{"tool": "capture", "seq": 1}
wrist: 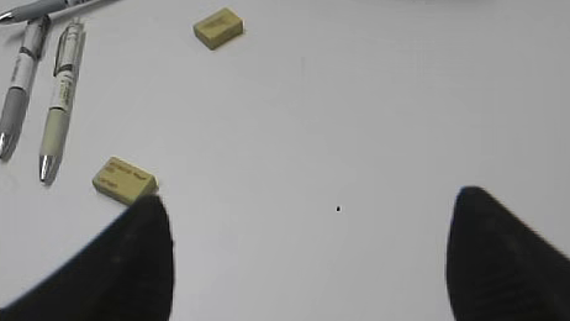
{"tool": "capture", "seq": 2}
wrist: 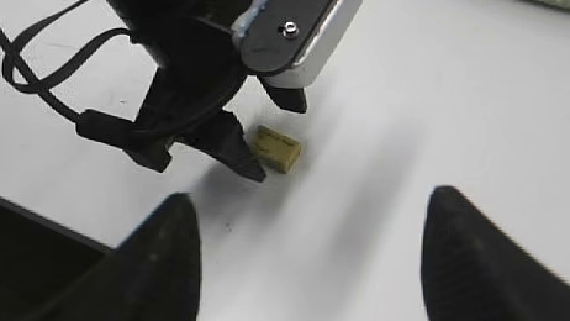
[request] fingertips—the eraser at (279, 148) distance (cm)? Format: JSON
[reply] {"answer_cm": 26.2}
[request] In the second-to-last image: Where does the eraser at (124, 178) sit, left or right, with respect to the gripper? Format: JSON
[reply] {"answer": "left"}
